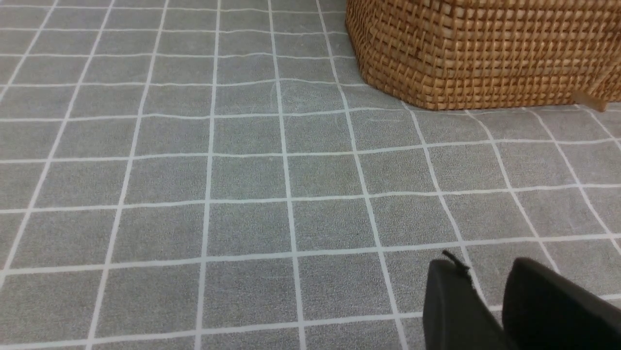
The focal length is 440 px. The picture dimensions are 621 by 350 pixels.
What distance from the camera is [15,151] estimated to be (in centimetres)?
27.9

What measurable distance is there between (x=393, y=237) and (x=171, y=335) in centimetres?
12.9

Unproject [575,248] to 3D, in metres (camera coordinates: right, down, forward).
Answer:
(0.155, 0.040, 0.260)

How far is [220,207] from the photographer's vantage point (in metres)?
0.260

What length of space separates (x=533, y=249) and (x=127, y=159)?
0.254m

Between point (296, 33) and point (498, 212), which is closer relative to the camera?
point (498, 212)

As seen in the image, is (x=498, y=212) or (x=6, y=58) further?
(x=6, y=58)

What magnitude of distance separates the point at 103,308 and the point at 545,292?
0.192 meters

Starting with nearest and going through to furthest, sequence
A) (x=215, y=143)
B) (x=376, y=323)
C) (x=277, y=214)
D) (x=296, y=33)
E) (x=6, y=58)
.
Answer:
(x=376, y=323) < (x=277, y=214) < (x=215, y=143) < (x=6, y=58) < (x=296, y=33)

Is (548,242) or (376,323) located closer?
(376,323)

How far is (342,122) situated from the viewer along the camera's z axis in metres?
0.328

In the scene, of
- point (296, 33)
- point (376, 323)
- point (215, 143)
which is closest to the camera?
point (376, 323)

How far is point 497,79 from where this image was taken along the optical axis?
12.95 inches

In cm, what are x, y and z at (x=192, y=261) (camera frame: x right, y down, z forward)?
(-6.4, 4.3, 23.2)

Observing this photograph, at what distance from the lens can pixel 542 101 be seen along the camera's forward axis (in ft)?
1.155

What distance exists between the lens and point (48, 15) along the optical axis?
404 millimetres

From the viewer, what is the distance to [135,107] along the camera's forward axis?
0.320 m

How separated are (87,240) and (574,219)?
28.7 cm

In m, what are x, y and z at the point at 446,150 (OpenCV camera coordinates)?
(0.095, -0.021, 0.314)

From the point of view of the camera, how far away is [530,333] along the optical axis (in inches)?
4.13

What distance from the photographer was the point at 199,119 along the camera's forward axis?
316 millimetres

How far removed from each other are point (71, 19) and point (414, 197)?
0.349 m

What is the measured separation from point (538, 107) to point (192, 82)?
0.281 m
